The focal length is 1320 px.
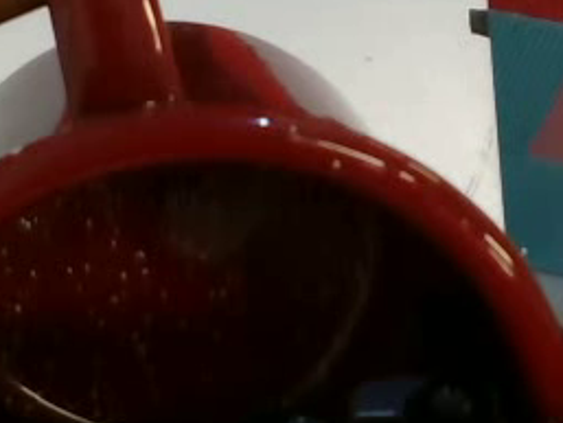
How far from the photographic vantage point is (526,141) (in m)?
1.02

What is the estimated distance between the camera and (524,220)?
111.2cm

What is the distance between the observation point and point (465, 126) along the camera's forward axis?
54.5cm

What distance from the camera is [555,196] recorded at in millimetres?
1078

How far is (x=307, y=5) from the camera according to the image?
56.9 centimetres

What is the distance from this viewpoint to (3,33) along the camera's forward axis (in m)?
0.53

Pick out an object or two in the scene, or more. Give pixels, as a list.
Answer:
- mug (182, 332)
